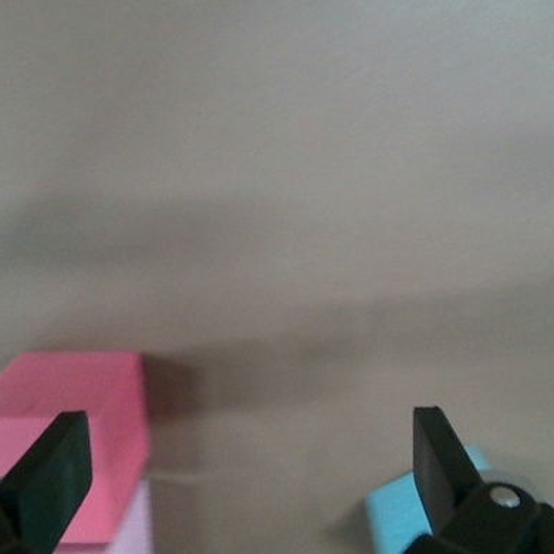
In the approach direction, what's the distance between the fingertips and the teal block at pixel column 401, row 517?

101 mm

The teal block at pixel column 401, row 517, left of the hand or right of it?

right

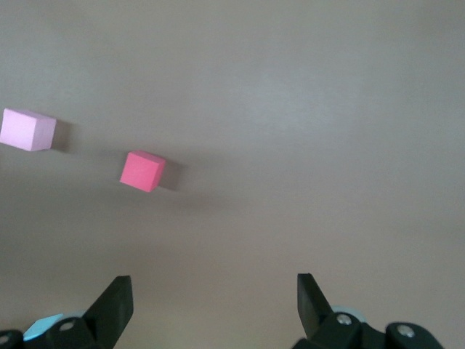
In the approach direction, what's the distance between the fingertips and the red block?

375 mm

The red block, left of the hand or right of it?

left

